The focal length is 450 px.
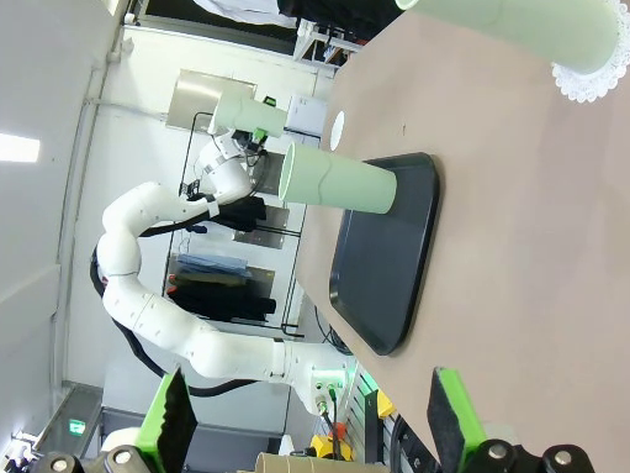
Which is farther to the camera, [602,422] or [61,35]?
[61,35]

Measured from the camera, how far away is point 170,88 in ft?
13.680

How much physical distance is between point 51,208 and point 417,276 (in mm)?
3860

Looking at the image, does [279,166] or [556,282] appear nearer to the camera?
[556,282]

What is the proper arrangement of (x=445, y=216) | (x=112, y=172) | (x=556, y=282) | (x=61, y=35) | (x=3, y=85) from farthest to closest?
(x=112, y=172) → (x=61, y=35) → (x=3, y=85) → (x=445, y=216) → (x=556, y=282)

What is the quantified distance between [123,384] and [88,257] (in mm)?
1363

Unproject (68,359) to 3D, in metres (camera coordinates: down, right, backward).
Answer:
(1.283, -2.608, -4.116)

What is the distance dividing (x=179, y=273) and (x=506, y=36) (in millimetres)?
4158

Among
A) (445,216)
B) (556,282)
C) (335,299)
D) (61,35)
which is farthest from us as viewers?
(61,35)

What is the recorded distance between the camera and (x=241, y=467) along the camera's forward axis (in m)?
4.636

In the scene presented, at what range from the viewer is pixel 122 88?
4085mm

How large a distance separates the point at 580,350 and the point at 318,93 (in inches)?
174.80

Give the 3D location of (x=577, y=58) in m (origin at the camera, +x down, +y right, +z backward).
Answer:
(-0.134, 0.196, -0.277)

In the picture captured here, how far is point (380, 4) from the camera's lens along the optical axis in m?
2.306

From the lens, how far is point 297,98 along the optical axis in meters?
4.134

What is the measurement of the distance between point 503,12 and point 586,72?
101 millimetres

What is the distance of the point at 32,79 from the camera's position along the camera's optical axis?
2.653 meters

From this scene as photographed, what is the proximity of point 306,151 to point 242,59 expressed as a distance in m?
4.108

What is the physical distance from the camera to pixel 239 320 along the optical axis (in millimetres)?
4297

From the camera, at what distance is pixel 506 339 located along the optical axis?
350 mm

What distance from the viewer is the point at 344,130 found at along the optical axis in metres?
0.987

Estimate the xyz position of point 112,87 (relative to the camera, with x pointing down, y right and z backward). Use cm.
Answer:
(-153.5, -203.7, -406.4)
